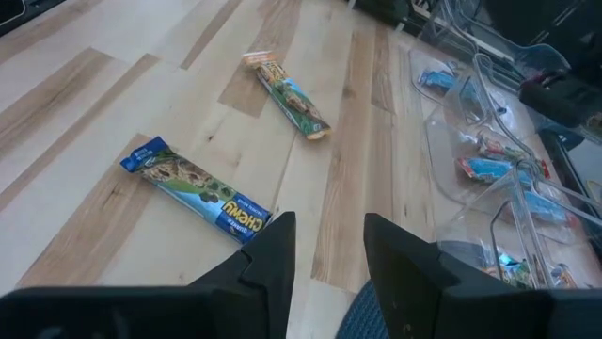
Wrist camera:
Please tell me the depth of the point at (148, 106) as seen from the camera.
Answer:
283 mm
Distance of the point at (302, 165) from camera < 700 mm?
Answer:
yes
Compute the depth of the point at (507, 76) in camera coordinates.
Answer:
659 mm
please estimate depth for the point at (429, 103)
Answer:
489 mm
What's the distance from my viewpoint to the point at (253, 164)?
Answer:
291 mm
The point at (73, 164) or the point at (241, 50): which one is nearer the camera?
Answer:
the point at (73, 164)
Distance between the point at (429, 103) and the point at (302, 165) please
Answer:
289 mm
